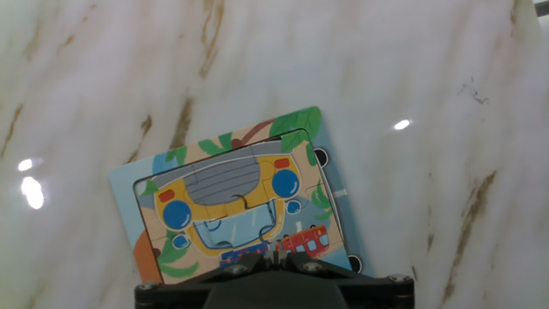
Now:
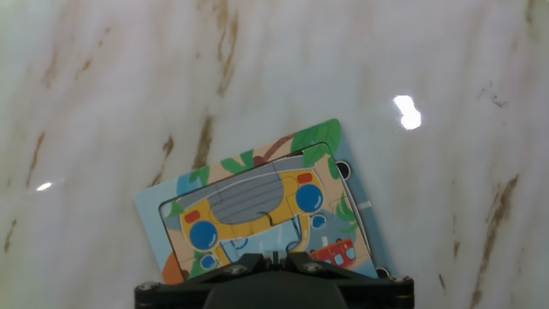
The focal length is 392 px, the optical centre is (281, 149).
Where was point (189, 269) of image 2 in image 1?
[161, 248]
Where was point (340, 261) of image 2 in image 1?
[313, 247]
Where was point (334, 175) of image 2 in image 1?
[311, 162]
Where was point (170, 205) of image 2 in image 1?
[145, 183]
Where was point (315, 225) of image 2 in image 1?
[289, 210]
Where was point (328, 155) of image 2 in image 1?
[307, 142]
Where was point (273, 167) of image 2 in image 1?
[250, 150]
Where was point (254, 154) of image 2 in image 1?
[233, 136]
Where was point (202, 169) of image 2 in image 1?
[179, 149]
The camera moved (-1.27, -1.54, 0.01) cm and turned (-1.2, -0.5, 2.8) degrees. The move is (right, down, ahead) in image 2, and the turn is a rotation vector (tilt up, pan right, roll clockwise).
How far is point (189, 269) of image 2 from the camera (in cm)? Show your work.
Match in image 1: (161, 248)
Lens distortion: small
Corrected for the turn = (161, 248) rotated by (1.2, 0.5, -2.8) degrees = (170, 245)
Shift in y = 245 - 269 = -24 px
Pixels from centre = 245 - 149 = 96 px
Depth = (focal length × move down - pixels from centre × move ahead) / shift = (392 × (-1.54) - 96 × 0.01) / (-24) = (-603.68 - 0.96) / (-24) = -604.64 / (-24) = 25.2 cm
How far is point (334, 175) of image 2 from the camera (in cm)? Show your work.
Match in image 1: (311, 162)
Lens distortion: small
Corrected for the turn = (311, 162) rotated by (1.2, 0.5, -2.8) degrees = (315, 152)
Shift in y = 152 - 175 = -23 px
Pixels from centre = 152 - 149 = 3 px
Depth = (focal length × move down - pixels from centre × move ahead) / shift = (392 × (-1.54) - 3 × 0.01) / (-23) = (-603.68 - 0.03) / (-23) = -603.71 / (-23) = 26.2 cm
